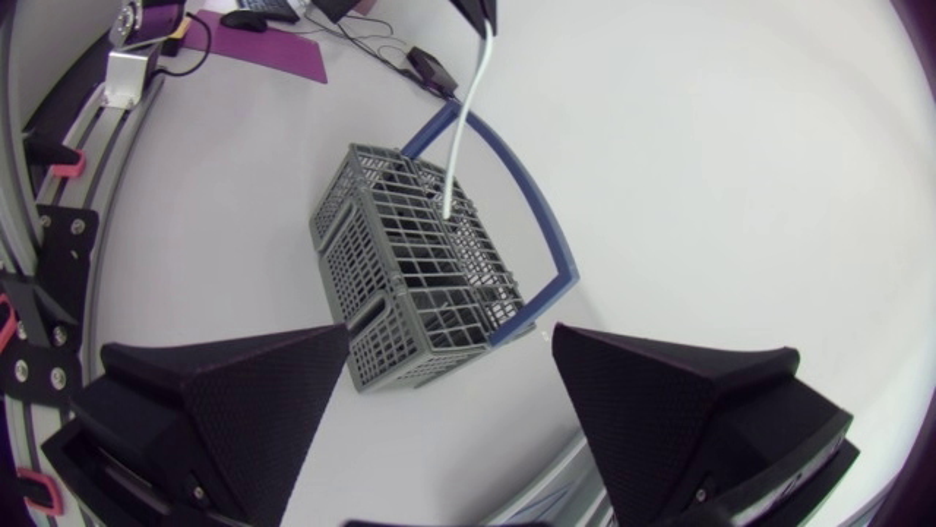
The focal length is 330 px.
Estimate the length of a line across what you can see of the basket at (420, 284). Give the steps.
Physical size ≈ 18.3 cm
Edge pixels: (326, 296), (478, 218)
Size in pixels = √((478 - 326)² + (296 - 218)²) = 171 px
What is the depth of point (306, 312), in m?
0.30
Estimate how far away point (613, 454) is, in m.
0.06
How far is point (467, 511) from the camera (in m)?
0.26
